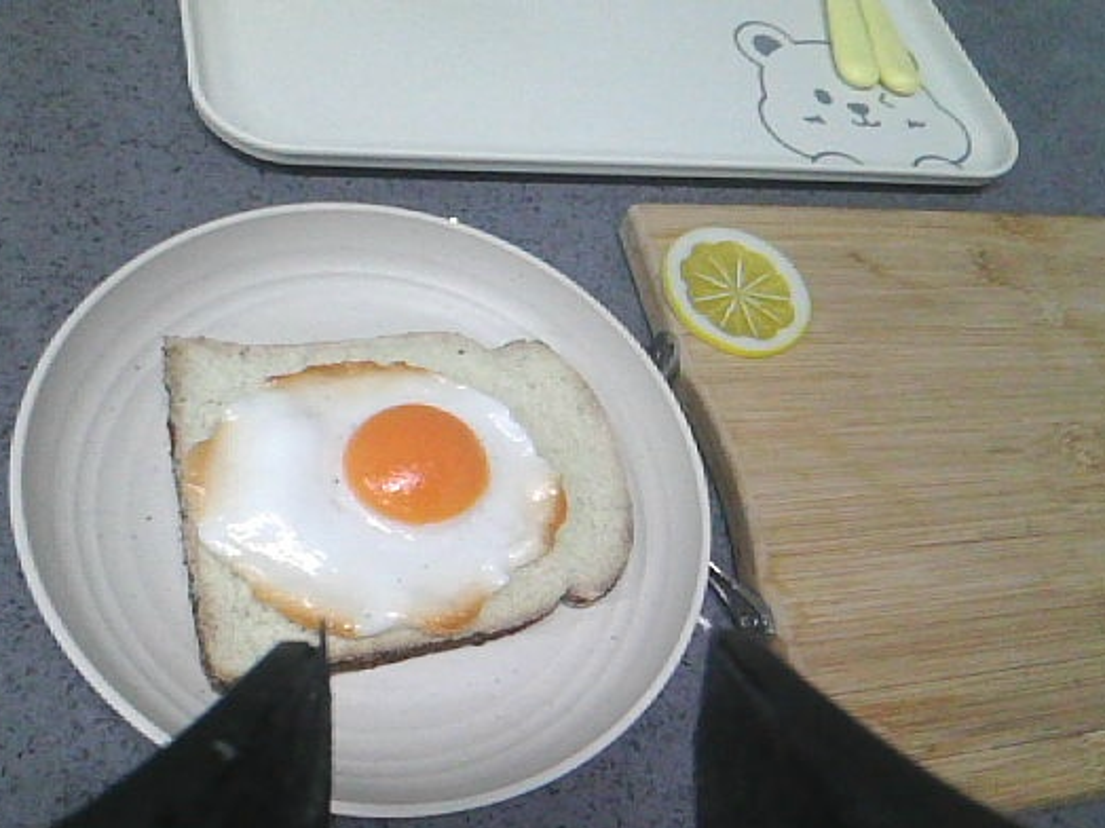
Q1. Moving the plate at pixel (470, 727) horizontally to reach the bread at pixel (205, 374): right or left?
[a] left
[b] right
A1. [a] left

Q2. Given that the white rectangular tray at pixel (506, 85) won't move, must the bread at pixel (205, 374) go left or right to reach it?
[a] left
[b] right
A2. [b] right

Q3. quick one: does the egg at pixel (375, 495) move right or left to get to the bread at pixel (205, 374)?
[a] left
[b] right
A3. [a] left

Q4. Which way does the white rectangular tray at pixel (506, 85) have to go in the picture to reach the plate at pixel (470, 727)? Up or down?
[a] up
[b] down
A4. [b] down

Q5. Would the egg at pixel (375, 495) turn out narrow enough for fingers spreading to 40 mm?
[a] Yes
[b] No
A5. [b] No

Q6. With respect to the white rectangular tray at pixel (506, 85), does the bread at pixel (205, 374) appear down or up in the frame?
[a] down
[b] up
A6. [a] down

